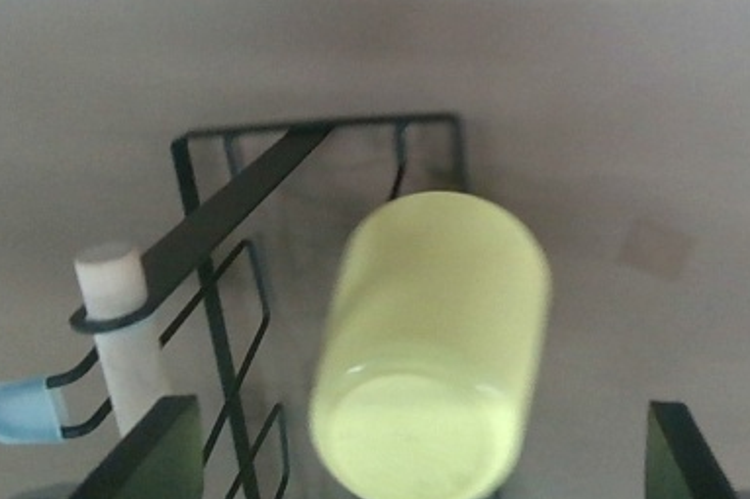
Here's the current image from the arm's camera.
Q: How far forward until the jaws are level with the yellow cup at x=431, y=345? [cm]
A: 4.6 cm
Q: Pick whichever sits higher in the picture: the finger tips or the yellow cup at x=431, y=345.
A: the yellow cup at x=431, y=345
